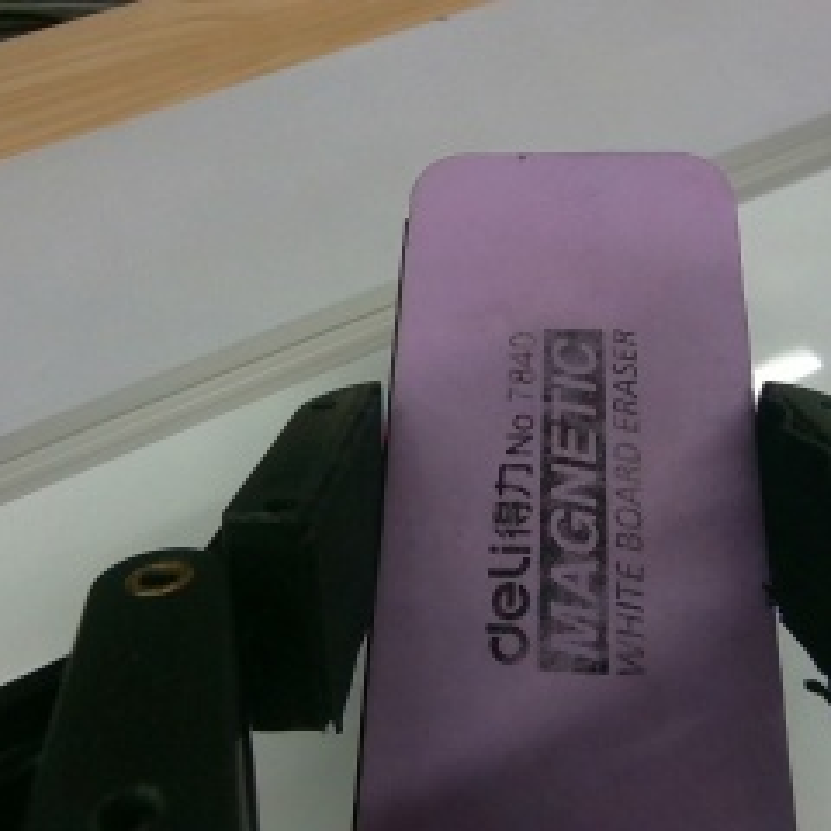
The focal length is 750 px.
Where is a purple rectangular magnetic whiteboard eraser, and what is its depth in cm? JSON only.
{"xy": [576, 701], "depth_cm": 7.9}
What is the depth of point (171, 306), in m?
0.211
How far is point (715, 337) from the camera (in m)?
0.096
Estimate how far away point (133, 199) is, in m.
0.231
